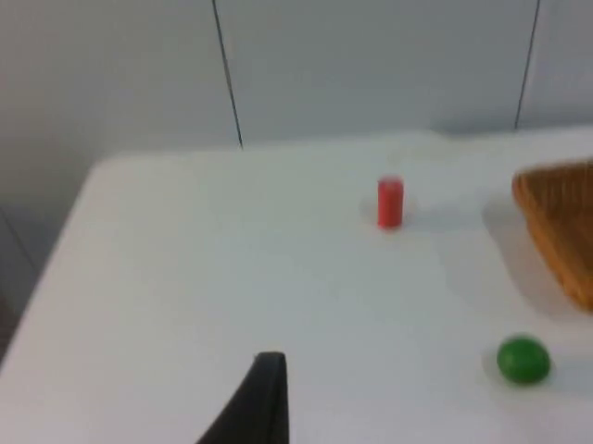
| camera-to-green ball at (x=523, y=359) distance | 47.0 centimeters |
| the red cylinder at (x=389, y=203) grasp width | 2.9 centimeters |
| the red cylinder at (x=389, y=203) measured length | 6.4 centimeters |
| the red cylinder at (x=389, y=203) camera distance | 64.3 centimeters |
